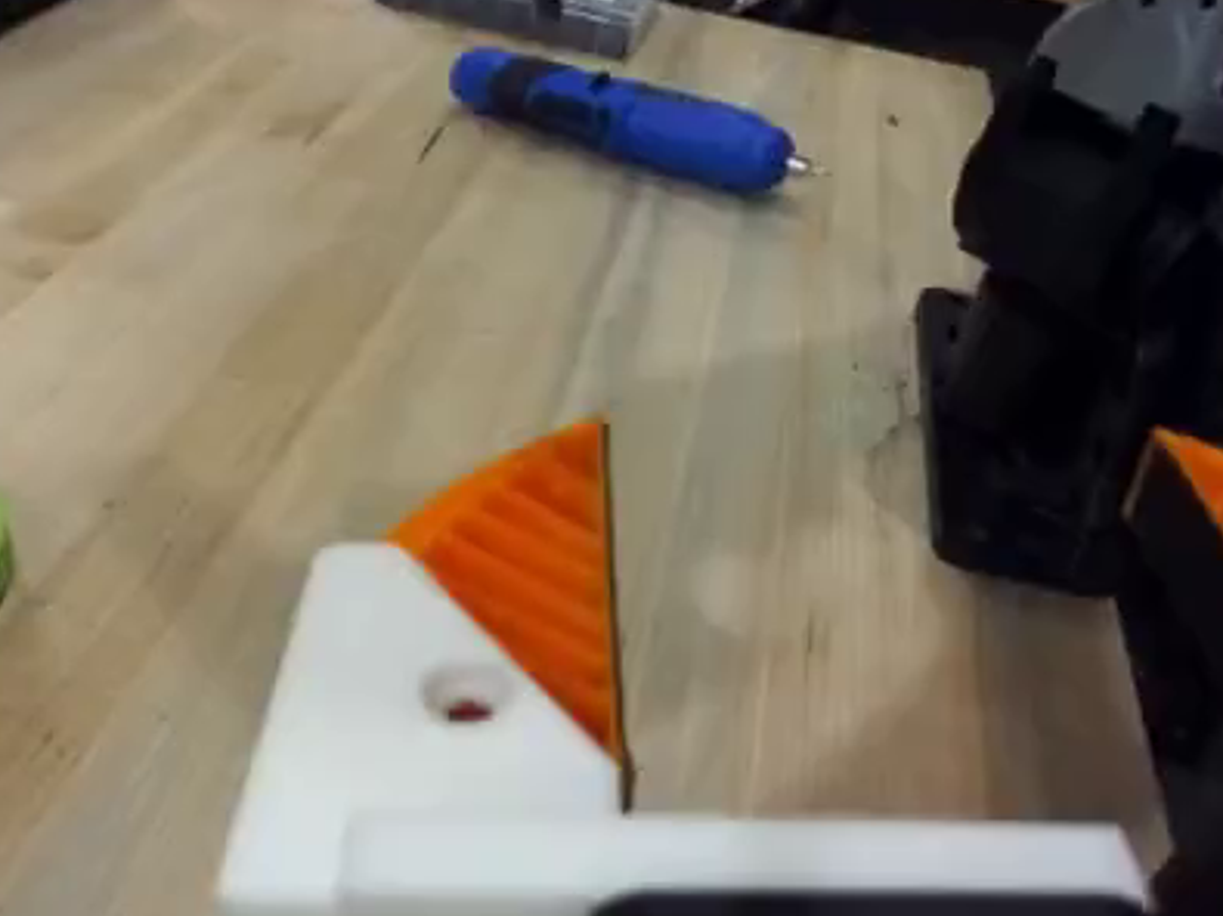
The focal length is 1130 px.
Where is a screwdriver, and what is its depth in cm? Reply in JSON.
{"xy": [695, 137], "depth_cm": 62.7}
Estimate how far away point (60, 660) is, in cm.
33.2
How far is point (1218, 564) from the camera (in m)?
0.174
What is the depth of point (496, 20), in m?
0.789
